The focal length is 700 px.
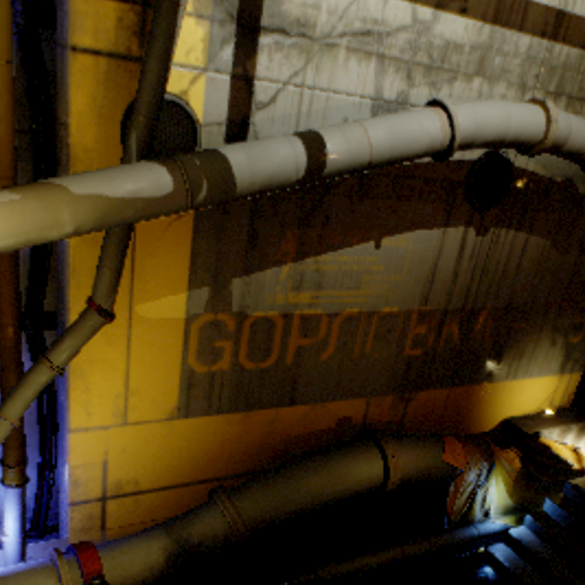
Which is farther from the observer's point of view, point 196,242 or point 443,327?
point 443,327

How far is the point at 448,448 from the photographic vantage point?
10127 mm

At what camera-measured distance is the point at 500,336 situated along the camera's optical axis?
37.4ft

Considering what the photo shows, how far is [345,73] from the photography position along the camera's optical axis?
8.46 metres

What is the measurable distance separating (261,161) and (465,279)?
15.3 feet

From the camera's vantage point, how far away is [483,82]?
9.41 metres

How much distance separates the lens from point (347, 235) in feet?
30.3

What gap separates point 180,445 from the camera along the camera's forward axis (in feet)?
29.9

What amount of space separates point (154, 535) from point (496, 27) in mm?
7494

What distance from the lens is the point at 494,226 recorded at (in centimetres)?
1042

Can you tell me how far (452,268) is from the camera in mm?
10318

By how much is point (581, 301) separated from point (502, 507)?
3.90m

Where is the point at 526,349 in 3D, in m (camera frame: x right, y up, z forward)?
(4.07, -1.02, 11.84)

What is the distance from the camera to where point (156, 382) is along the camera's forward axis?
28.3 feet

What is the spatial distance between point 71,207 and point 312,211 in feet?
10.9

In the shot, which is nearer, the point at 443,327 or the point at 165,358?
the point at 165,358

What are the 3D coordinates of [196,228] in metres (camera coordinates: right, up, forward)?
(-1.04, 0.63, 8.22)

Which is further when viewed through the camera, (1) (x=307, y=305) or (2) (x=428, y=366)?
(2) (x=428, y=366)

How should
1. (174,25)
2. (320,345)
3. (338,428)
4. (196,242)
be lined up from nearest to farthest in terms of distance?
(174,25) < (196,242) < (320,345) < (338,428)

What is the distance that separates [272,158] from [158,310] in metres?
2.38

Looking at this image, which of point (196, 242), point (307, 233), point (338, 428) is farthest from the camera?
point (338, 428)

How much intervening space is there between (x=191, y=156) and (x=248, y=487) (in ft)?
13.6

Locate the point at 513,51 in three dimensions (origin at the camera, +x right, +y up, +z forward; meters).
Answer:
(2.86, 2.97, 9.48)
